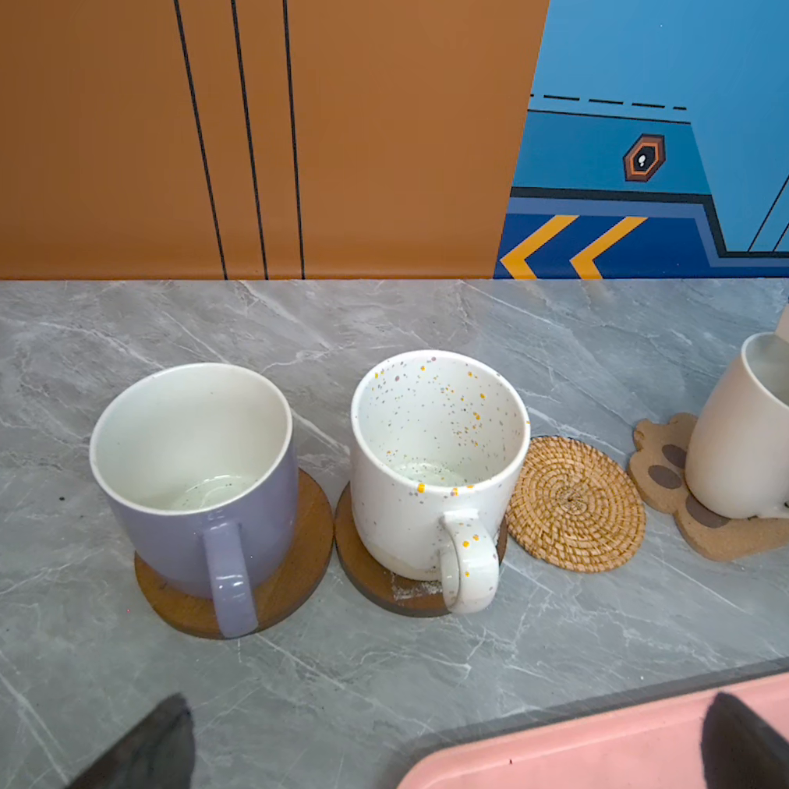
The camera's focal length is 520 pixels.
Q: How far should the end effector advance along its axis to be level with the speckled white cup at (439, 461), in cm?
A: 23.7 centimeters
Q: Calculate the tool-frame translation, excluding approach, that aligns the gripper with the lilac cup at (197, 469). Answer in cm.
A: left by 14.3 centimeters / down by 6.9 centimeters
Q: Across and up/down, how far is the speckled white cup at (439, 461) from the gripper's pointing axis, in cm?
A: left by 0.4 centimeters / down by 8.5 centimeters
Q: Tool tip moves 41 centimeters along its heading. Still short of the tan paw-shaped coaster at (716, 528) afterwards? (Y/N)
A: N
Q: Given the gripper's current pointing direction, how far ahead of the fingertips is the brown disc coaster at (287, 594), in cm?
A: 16.1 centimeters
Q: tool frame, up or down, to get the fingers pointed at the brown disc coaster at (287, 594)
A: down
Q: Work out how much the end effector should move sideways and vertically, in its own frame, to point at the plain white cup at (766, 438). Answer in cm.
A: right by 18.8 centimeters / down by 5.4 centimeters
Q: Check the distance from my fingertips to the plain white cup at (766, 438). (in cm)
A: 28.4 centimeters
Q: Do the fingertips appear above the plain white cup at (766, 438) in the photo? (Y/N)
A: N
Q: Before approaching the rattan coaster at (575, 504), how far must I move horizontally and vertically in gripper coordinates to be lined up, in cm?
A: right by 9.1 centimeters / down by 12.1 centimeters
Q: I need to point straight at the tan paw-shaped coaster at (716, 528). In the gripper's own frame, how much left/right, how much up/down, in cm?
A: right by 19.0 centimeters / down by 13.5 centimeters
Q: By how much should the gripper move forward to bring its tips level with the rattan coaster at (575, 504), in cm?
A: 24.2 centimeters
